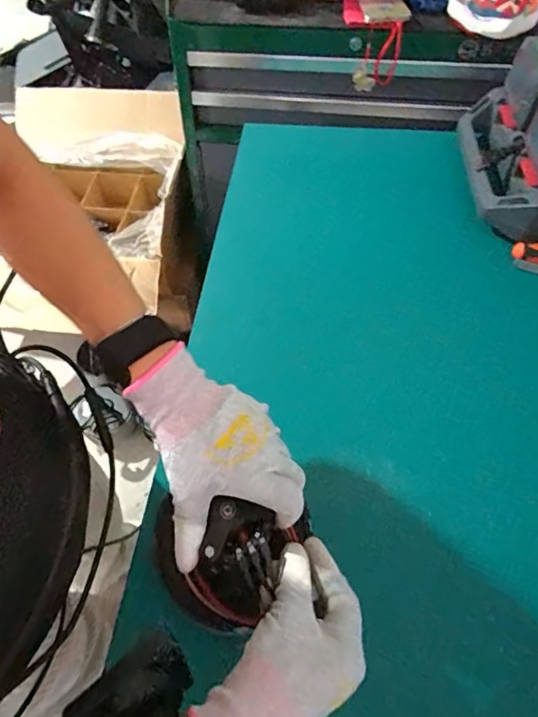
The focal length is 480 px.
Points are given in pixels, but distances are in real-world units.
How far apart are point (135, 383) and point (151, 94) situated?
1191mm

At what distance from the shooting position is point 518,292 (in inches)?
25.35

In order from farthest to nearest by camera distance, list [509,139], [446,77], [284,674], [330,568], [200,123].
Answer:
[200,123], [446,77], [509,139], [330,568], [284,674]

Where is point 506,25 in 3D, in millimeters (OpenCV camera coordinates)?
(357, -503, 687)

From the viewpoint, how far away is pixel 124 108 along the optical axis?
130.5cm

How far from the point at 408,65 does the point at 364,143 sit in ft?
0.555

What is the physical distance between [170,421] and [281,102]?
2.485 ft

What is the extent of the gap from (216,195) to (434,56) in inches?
20.25

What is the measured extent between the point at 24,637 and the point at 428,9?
971 millimetres

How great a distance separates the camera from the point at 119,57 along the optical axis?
1.511 meters

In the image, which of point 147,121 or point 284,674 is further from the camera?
point 147,121

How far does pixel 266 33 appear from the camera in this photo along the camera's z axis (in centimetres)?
75.5

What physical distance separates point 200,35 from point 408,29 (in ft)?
1.161

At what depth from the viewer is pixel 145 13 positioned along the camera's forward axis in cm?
128.8

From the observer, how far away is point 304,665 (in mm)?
313

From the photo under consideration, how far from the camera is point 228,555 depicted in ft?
1.191

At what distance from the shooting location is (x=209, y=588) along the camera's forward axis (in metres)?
0.385

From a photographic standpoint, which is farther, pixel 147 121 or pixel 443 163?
pixel 147 121

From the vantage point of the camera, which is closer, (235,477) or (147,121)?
(235,477)

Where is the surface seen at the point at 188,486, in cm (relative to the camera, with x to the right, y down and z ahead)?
(-5.7, 8.5, 34.9)

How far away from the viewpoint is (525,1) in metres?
0.675

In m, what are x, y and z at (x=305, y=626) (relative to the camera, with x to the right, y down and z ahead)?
(0.021, 0.162, 0.333)

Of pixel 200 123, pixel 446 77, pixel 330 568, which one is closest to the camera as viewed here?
pixel 330 568
